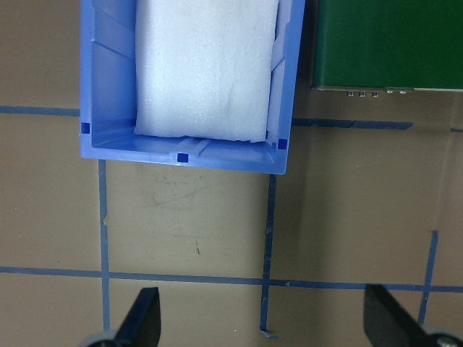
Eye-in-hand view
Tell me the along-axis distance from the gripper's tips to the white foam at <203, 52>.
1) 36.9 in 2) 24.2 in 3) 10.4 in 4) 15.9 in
3
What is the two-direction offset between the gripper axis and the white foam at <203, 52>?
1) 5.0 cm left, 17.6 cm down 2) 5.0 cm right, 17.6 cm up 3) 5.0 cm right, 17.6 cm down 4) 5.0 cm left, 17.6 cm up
4
